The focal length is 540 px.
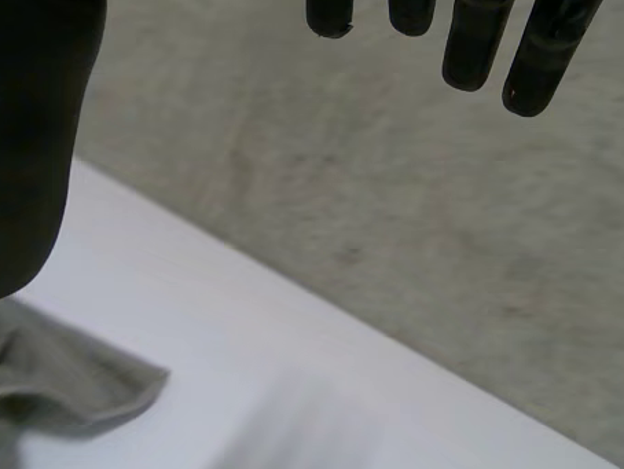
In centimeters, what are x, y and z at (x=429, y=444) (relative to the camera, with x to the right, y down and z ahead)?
(12.0, 21.5, 55.9)

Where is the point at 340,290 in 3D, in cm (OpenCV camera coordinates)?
(3.6, 7.2, 69.6)

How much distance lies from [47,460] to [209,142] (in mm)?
427

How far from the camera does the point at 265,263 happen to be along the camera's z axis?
2.349 ft

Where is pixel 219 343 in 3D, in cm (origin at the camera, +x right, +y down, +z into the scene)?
(-9.5, 11.1, 55.5)

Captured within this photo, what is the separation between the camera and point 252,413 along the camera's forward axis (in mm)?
501

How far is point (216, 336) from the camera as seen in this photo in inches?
22.16

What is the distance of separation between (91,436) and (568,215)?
20.62 inches

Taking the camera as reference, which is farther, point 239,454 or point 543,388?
point 543,388

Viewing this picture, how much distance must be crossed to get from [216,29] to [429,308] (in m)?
0.436

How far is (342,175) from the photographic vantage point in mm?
665

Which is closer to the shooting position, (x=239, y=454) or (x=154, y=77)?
(x=239, y=454)

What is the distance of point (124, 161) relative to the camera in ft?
2.460

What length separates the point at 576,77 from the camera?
571 mm

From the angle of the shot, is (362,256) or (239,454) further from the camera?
(362,256)

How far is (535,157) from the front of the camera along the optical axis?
0.600m

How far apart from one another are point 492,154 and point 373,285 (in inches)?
8.36

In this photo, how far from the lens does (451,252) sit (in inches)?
25.54

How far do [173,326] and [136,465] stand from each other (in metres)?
0.154

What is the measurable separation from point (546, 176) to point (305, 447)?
0.385m

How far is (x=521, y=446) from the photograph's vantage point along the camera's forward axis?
0.617 m
